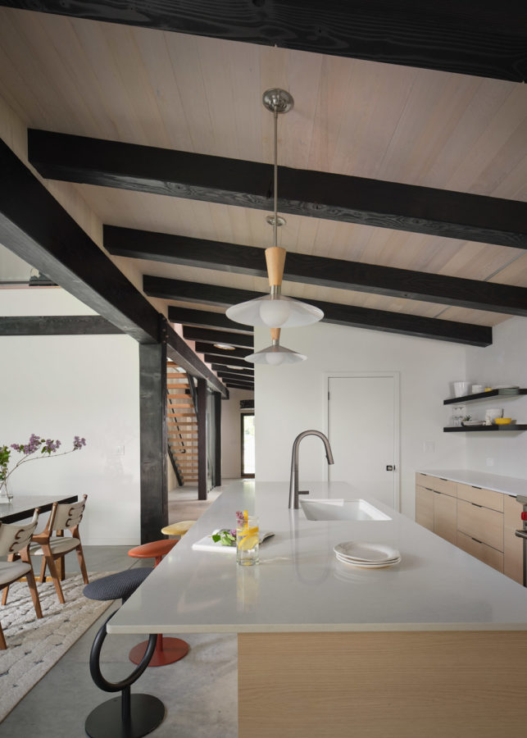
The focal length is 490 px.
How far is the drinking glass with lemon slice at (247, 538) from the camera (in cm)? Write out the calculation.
Edge pixels: (247, 511), (247, 566)
Real size ≈ 18.7 cm
Apparent size = 566 - 511 = 55 px
Distance = focal length × real size / apparent size = 490 × 18.7 / 55 = 166.6 cm
